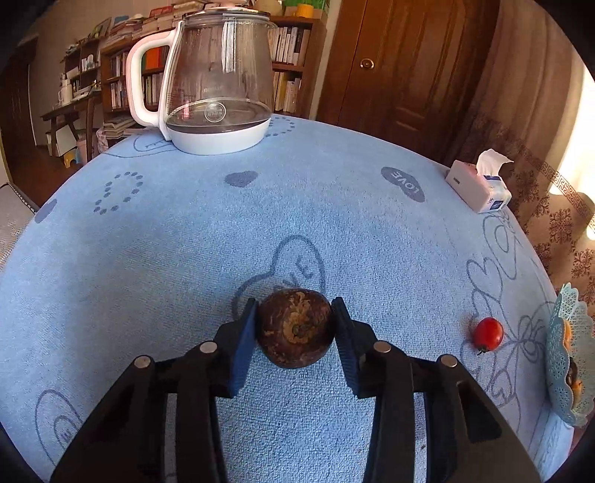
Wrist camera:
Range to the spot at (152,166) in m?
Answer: 0.209 meters
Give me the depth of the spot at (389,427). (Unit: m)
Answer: 0.040 meters
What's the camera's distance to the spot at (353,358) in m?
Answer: 0.072 meters
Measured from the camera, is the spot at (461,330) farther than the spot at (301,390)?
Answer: yes
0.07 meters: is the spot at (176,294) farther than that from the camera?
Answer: yes
